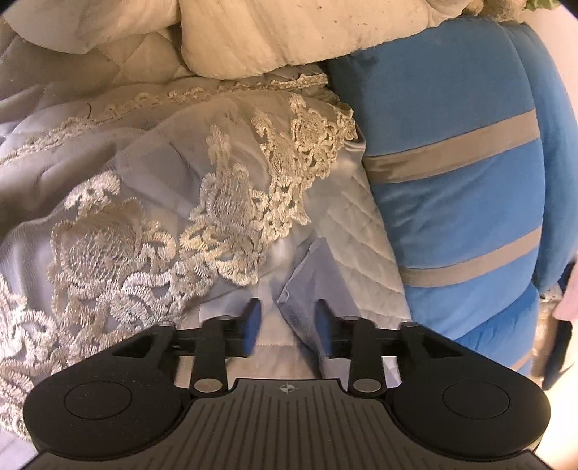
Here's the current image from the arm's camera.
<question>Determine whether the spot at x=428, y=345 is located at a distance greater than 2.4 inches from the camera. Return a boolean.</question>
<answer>True</answer>
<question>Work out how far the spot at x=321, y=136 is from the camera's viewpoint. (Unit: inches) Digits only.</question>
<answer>10.0</answer>
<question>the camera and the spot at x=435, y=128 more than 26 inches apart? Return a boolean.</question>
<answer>False</answer>
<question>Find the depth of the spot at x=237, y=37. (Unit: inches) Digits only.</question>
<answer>5.7</answer>
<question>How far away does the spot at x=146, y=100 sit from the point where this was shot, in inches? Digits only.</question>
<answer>5.3</answer>
